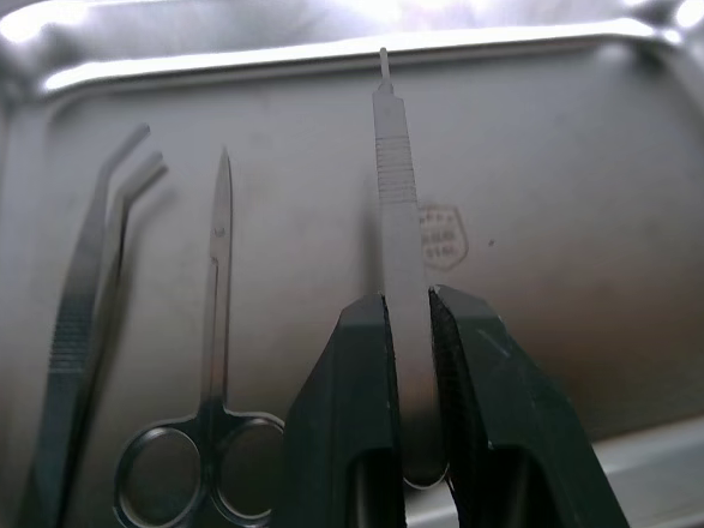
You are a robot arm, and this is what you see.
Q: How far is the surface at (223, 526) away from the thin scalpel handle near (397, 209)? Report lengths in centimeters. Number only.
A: 8.2
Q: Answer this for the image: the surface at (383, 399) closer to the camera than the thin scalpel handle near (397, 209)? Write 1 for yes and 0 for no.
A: 1
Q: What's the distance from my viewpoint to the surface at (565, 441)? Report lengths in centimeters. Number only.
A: 6.0
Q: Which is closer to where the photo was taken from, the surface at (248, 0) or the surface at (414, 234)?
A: surface at (414, 234)
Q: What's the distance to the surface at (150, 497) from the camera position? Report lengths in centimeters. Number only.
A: 11.3
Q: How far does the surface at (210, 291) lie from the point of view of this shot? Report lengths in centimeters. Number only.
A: 14.3
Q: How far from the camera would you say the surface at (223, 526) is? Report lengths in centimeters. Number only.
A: 10.9
